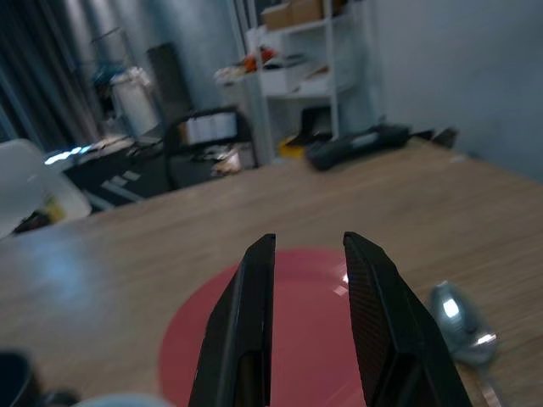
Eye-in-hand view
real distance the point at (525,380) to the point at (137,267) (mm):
400
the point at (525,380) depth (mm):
211
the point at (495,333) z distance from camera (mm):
243
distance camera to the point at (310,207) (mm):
483
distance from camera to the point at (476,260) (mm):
317
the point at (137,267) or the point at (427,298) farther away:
point at (137,267)
